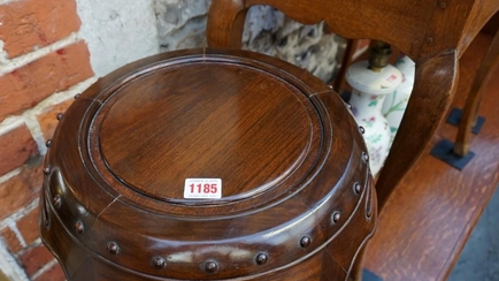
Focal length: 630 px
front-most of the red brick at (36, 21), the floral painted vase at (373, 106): red brick
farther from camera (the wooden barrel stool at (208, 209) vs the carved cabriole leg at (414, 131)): carved cabriole leg
